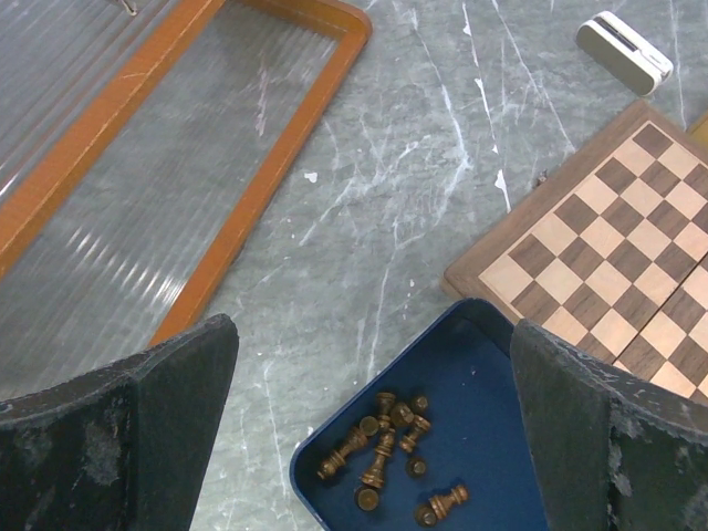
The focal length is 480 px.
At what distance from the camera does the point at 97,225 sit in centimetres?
42.1

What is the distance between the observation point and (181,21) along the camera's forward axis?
0.300 meters

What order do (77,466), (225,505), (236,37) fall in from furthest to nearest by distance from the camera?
(236,37) > (225,505) > (77,466)

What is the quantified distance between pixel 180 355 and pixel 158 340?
0.274m

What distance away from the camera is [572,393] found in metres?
0.093

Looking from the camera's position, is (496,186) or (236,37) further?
(236,37)

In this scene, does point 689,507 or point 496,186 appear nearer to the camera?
point 689,507

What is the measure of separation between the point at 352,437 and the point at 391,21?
43.0 cm

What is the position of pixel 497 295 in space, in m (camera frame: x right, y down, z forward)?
(0.116, 0.024, 0.377)

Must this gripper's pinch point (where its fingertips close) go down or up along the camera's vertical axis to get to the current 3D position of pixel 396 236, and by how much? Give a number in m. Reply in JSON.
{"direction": "up", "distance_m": 0.044}

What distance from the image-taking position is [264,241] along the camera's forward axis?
1.378 feet

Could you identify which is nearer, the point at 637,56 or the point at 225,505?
the point at 225,505

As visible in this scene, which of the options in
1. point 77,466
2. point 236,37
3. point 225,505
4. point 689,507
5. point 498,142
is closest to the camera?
point 689,507

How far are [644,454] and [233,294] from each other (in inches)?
14.33

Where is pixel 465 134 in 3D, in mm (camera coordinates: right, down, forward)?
(110, -130, 466)

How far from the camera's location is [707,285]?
0.382 meters

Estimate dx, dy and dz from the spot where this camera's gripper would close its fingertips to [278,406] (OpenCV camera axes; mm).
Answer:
(-63, 89, 220)

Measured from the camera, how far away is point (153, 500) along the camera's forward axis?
0.101 metres

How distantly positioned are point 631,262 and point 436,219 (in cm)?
17.1

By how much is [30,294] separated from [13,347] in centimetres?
4.3

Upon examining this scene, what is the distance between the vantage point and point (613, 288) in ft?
1.248

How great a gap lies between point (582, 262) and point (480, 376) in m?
0.130

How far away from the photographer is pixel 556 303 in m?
0.375

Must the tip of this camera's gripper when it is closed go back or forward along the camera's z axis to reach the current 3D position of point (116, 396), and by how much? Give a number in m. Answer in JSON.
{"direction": "back", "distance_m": 0.060}

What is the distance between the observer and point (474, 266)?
38.7 cm

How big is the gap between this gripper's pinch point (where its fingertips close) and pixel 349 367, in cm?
24.0

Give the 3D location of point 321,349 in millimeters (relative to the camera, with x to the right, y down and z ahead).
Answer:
(-25, 67, 386)
